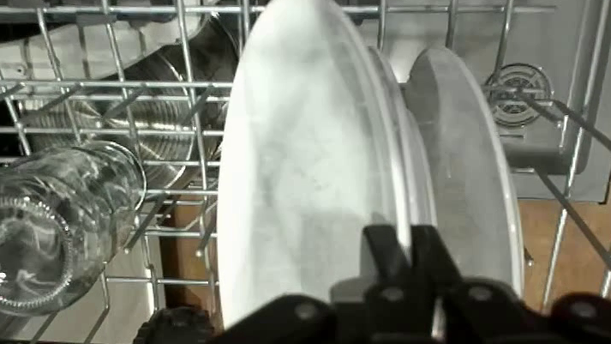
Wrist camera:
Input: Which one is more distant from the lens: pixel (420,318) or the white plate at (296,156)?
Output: the white plate at (296,156)
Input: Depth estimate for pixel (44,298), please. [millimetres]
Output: around 304 millimetres
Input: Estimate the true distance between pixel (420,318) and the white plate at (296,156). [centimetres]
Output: around 16.6 centimetres
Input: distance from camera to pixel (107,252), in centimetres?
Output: around 33.0 centimetres
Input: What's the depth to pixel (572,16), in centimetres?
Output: around 74.7 centimetres
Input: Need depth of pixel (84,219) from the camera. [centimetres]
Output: around 30.9 centimetres
